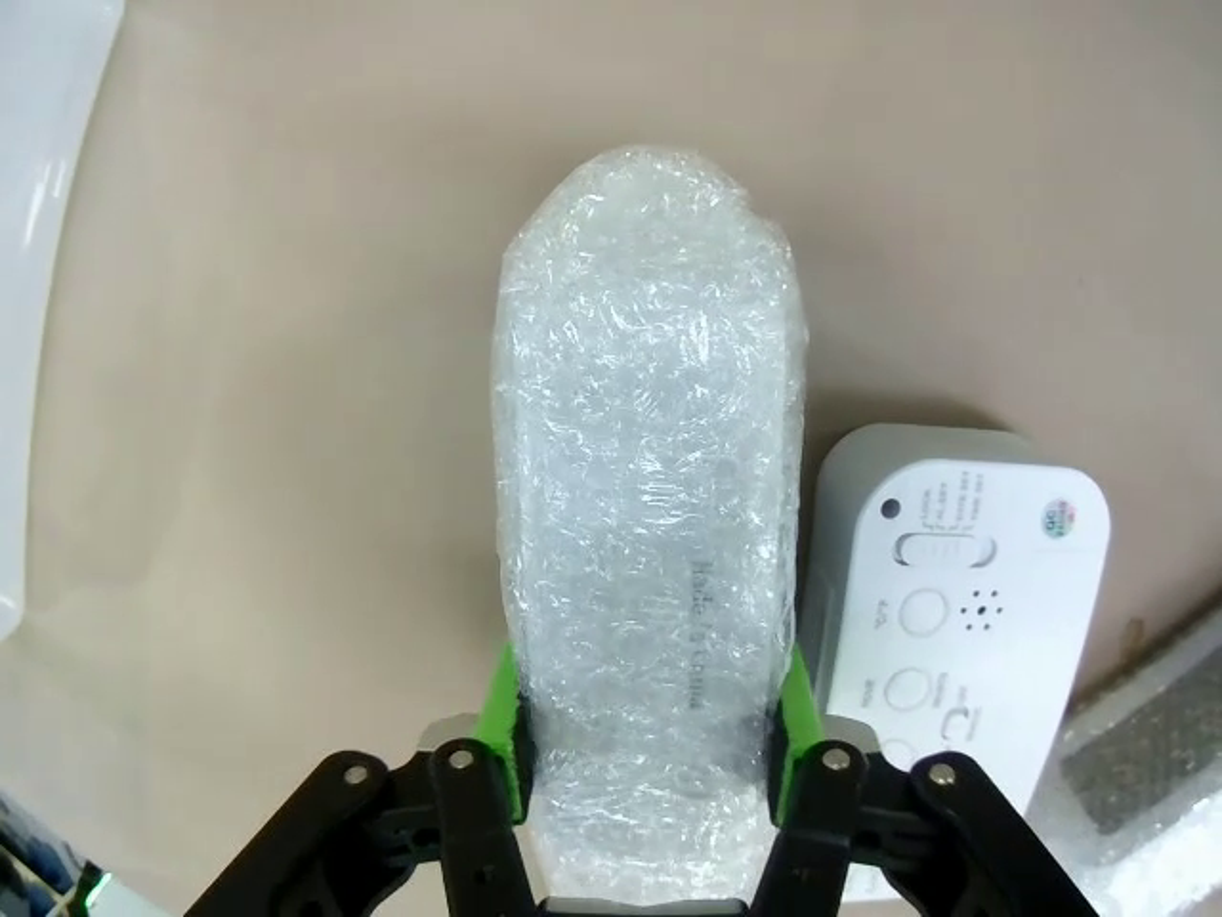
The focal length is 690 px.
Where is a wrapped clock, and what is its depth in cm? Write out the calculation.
Location: (650, 440)
Edge pixels: (497, 519), (797, 532)
Span in the image = √((797 - 497)² + (532 - 519)²) = 300 px
True span ≈ 5.3 cm
Depth = focal length × true span / span in the image = 690 × 5.3 / 300 = 12.2 cm
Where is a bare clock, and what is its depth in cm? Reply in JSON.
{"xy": [955, 593], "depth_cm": 14.6}
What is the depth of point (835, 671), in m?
0.15
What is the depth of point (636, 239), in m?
0.11
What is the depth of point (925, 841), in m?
0.09
